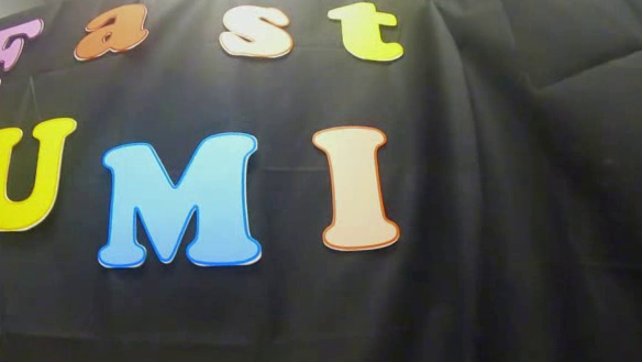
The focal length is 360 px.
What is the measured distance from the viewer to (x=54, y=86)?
2.369 ft

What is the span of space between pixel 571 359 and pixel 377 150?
24.69 inches

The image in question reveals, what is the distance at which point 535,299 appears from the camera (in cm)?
59.4

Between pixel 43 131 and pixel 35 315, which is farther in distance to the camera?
pixel 43 131

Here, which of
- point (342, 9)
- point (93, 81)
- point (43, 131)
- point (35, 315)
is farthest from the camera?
point (342, 9)

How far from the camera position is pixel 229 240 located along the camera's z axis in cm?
65.8

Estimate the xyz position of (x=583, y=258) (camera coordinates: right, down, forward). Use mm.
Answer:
(485, 124, 516)

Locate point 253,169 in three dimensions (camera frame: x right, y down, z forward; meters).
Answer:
(-0.134, -0.027, 0.715)

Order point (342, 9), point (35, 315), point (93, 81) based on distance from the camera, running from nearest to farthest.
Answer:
point (35, 315), point (93, 81), point (342, 9)

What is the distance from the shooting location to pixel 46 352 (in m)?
0.527

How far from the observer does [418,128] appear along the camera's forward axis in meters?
0.815

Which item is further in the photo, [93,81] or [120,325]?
[93,81]

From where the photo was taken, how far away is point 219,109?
0.752m

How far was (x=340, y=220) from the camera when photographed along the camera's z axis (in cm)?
71.2

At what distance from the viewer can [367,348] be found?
25.49 inches

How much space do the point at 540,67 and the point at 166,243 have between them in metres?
0.902

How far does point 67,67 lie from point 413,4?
3.280 ft

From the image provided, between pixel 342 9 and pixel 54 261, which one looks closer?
pixel 54 261

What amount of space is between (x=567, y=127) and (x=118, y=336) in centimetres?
102.6

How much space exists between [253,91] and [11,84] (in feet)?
2.336

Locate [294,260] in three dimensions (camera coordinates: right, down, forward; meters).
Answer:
(-0.050, 0.172, 0.671)

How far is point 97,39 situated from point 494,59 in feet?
3.352

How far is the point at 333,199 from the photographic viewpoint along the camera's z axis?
2.376 feet
